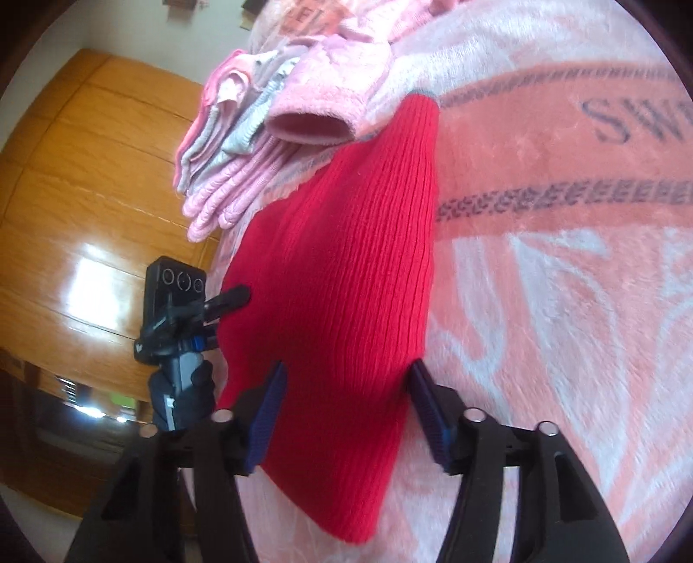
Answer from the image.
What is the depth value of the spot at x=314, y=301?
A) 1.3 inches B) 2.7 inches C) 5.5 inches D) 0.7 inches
C)
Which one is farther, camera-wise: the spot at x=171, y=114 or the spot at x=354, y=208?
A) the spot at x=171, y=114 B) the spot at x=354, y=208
A)
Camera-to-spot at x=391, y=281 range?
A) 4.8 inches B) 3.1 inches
A)
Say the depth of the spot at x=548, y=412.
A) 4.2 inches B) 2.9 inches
B)
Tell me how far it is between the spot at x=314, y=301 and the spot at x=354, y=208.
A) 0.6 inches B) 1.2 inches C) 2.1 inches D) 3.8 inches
C)
